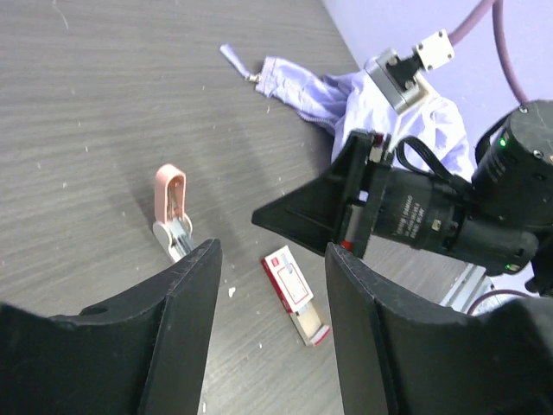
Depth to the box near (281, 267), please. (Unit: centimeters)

About 38.7 cm.

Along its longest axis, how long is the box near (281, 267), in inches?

I'd put the box near (281, 267) at 4.5 in.

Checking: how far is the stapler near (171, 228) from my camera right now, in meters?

Depth: 0.316 m.

